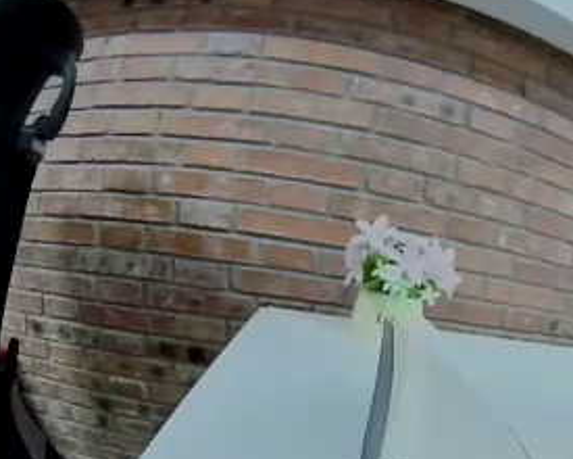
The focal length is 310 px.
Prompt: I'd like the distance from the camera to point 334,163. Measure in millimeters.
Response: Point 334,163 sits 635 mm from the camera.

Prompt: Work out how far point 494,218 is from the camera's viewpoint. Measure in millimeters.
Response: Relative to the camera, point 494,218 sits at a depth of 591 mm.

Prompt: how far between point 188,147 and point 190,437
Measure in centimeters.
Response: The actual distance between point 188,147 and point 190,437 is close to 57.2 cm.

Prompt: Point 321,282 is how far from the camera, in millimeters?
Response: In camera coordinates, point 321,282 has a depth of 638 mm.

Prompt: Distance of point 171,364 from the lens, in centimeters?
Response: From the lens, point 171,364 is about 68.5 cm away.

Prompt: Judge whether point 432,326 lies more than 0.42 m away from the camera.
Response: Yes

